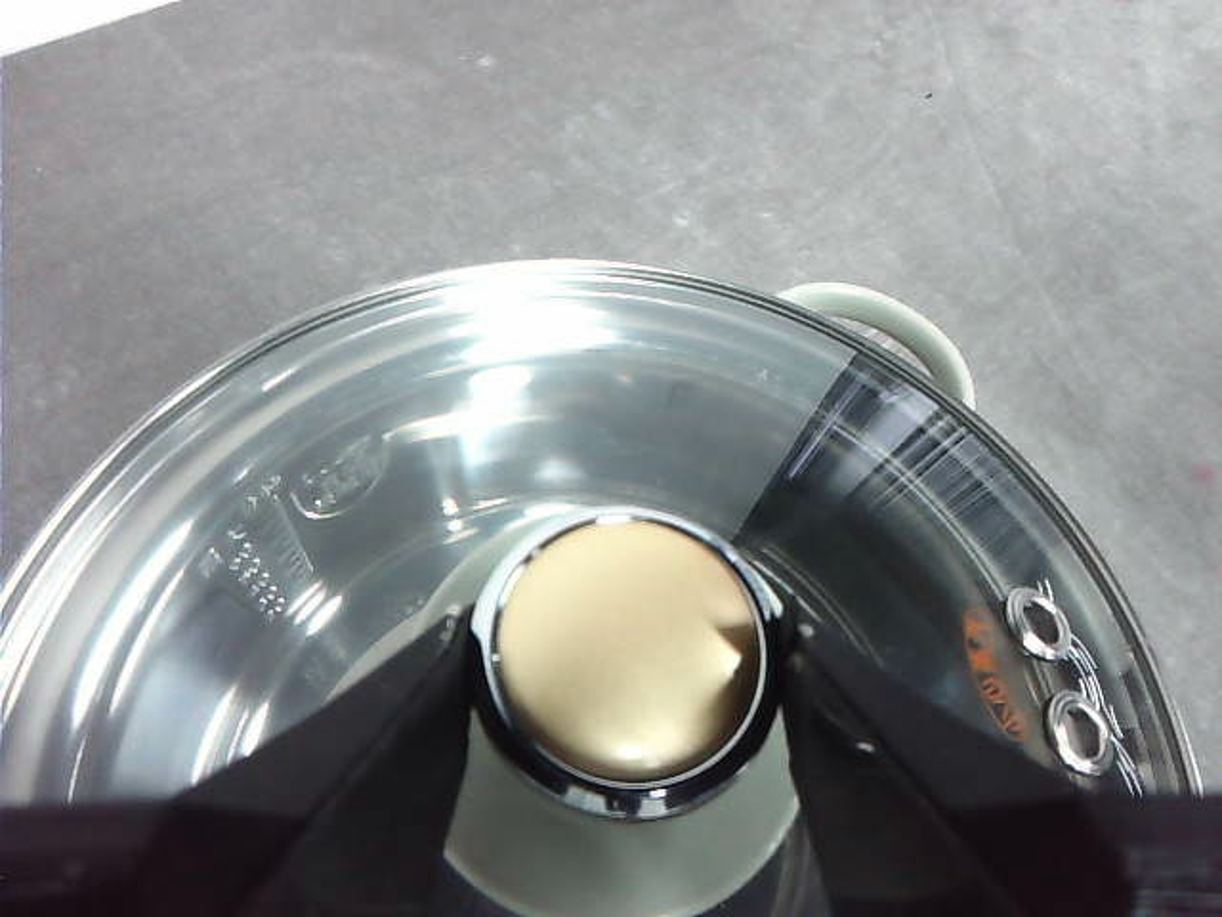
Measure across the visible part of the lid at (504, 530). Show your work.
Real size ≈ 22.8 cm
Endpoints: (40, 535), (1075, 526)
Size in pixels = √((1075 − 40)² + (535 − 526)²) = 1035 px
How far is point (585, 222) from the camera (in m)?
0.425
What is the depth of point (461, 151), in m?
0.438
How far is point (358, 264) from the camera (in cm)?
39.5
